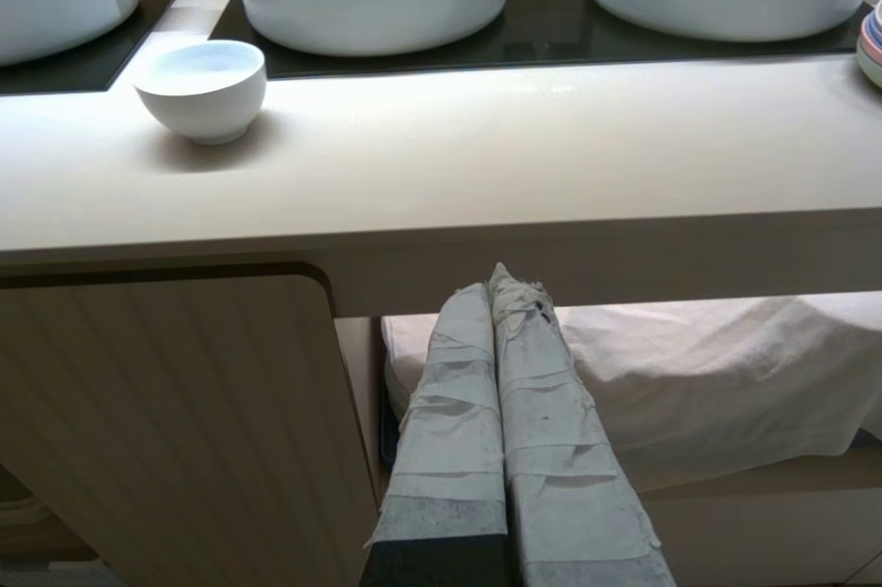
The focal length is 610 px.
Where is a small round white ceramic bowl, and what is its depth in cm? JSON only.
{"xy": [181, 74], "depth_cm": 54.3}
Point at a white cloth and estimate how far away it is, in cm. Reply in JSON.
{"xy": [737, 384], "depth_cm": 74.8}
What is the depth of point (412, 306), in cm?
50.9
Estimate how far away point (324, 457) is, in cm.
67.4
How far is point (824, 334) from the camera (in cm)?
72.8
